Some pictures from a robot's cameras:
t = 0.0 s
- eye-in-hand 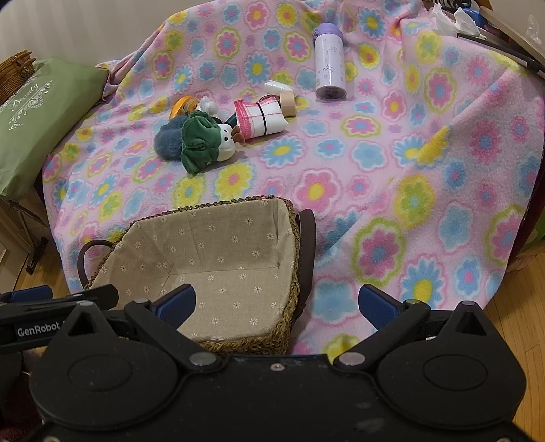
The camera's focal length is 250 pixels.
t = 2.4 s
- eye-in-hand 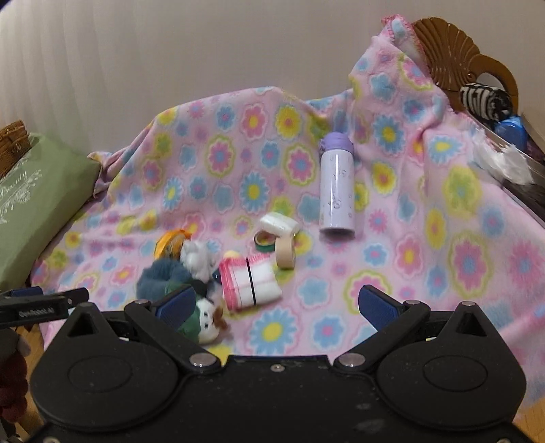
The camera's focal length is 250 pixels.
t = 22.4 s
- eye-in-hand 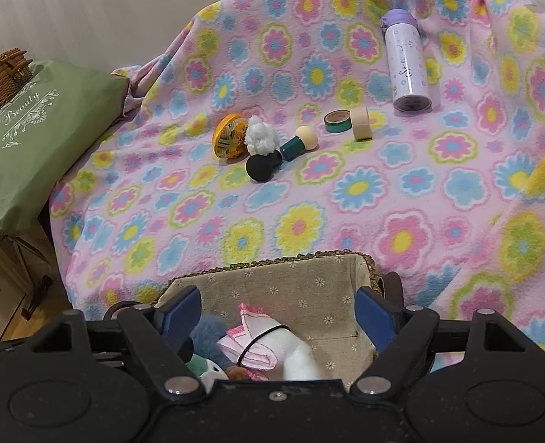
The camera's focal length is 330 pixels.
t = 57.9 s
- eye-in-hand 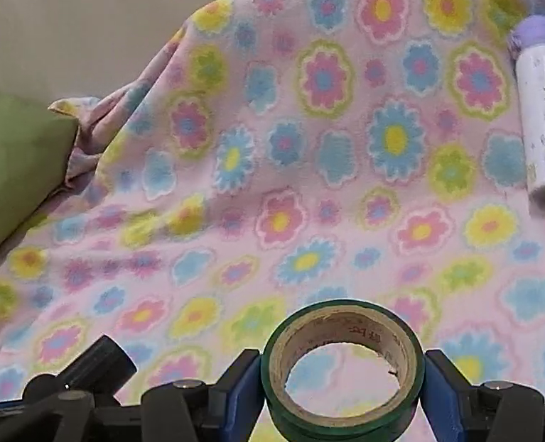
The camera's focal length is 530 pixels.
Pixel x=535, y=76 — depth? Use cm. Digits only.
43.4
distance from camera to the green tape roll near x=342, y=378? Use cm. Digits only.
34.9
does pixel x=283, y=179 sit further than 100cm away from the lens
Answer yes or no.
No.
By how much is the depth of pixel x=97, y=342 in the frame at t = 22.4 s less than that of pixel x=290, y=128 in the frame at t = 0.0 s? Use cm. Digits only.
32.0
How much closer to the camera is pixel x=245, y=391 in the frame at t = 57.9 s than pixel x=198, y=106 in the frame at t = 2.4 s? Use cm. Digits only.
34.6
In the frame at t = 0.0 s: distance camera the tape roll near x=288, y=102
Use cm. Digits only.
41.0
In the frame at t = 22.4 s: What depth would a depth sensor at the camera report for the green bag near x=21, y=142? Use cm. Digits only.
48.3
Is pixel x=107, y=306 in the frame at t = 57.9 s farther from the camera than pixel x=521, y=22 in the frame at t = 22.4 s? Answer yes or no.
Yes.
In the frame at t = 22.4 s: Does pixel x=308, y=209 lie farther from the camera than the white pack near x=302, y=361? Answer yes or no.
Yes.
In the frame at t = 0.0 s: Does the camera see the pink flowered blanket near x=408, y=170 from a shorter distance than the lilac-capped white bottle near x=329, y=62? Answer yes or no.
Yes.
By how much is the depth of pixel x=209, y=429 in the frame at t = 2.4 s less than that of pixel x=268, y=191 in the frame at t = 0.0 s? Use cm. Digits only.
27.9
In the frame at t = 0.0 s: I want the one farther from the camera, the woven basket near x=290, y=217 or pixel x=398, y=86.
pixel x=398, y=86
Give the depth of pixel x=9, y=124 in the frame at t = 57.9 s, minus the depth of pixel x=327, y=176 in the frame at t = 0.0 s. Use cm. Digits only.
34.8
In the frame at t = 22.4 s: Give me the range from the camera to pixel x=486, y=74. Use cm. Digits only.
36.0
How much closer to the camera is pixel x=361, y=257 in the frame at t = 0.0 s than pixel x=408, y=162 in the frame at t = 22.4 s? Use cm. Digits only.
10.1
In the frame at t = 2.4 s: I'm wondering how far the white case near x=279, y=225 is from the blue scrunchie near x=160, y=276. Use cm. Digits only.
21.0
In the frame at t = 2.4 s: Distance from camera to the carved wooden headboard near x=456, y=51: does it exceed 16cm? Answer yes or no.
Yes.
